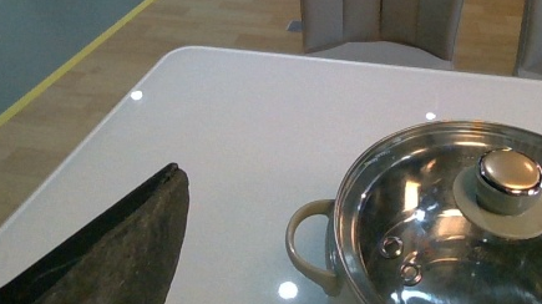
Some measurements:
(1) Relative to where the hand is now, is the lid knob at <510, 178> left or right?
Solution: Right
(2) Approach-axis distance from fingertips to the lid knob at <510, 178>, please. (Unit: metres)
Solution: Roughly 0.169 meters
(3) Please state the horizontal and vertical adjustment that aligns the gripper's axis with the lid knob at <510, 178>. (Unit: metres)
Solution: Right: 0.099 meters, then down: 0.147 meters
